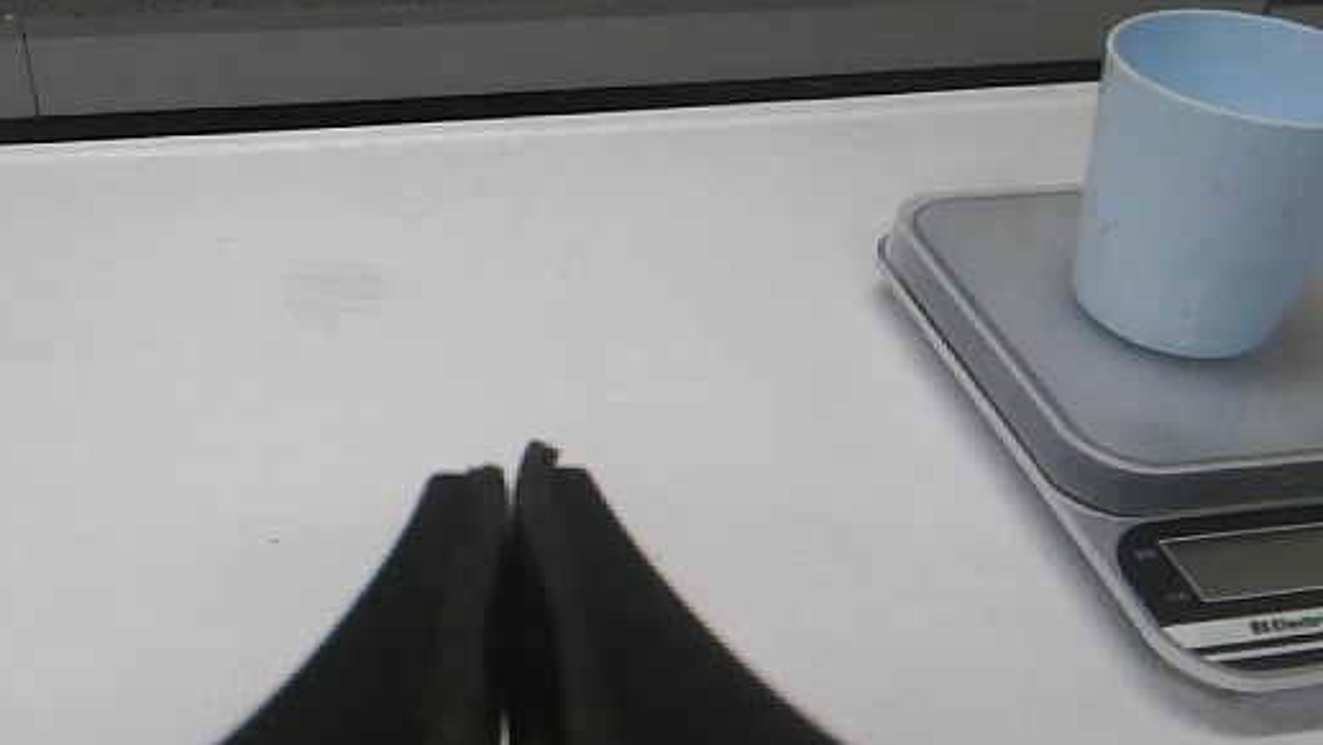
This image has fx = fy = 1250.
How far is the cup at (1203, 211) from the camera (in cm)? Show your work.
Real span: about 10.2 cm
Edge pixels: (1187, 354), (1227, 13)
Apparent span = sqrt((1227 - 1187)^2 + (354 - 13)^2) = 343 px
Depth = focal length * real span / apparent span = 1250 * 10.2 / 343 = 37.2 cm
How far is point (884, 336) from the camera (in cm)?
43.9
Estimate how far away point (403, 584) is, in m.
0.097
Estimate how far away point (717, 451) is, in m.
0.388
